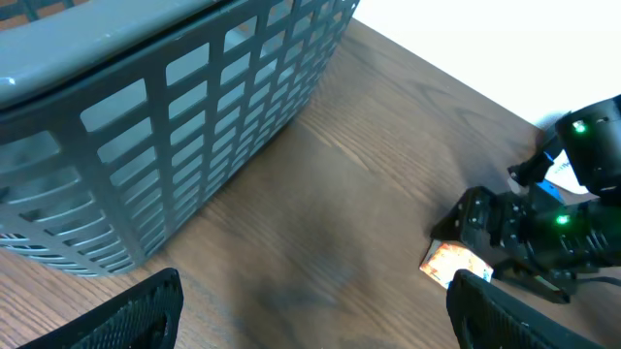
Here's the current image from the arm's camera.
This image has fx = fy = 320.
Along the viewing direction, how far away is the spot at x=12, y=79? Use centimetres. 6.4 cm.
Can you tell how far the spot at x=123, y=60 is from the camera? Use centimetres. 8.8 cm.
Compute the norm of the vector from the spot at x=375, y=318 to the spot at x=172, y=165. Use centimetres. 26.1 cm.
I want to know how far the spot at x=301, y=290 is from the camera. Use centimetres. 32.8 cm.
The spot at x=171, y=23 is how far from the camera? Use centimetres. 9.2 cm.
depth from camera for the spot at x=394, y=233
Use centimetres. 39.6 cm.
what's the real distance the spot at x=301, y=290 to the spot at x=171, y=23
Use centimetres. 29.0 cm.
